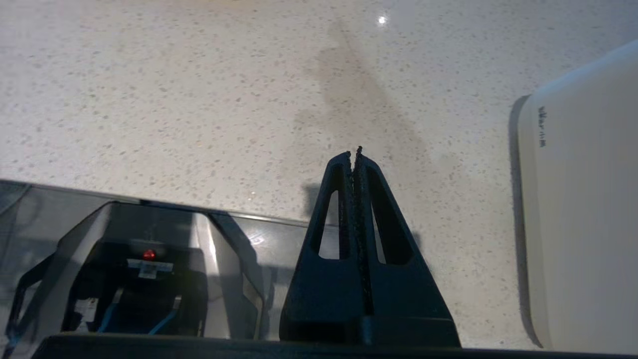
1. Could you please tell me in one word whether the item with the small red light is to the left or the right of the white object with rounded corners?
Left
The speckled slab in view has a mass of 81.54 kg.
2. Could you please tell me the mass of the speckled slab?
The speckled slab has a mass of 81.54 kg.
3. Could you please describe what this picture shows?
A black two-fingered gripper points over a pale speckled surface, with a white rounded object at the right and a dark and silver device with a small red light at the lower left.
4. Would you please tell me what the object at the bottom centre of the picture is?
A black robot gripper
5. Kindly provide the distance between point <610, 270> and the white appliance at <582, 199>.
Approx. 5.0 cm
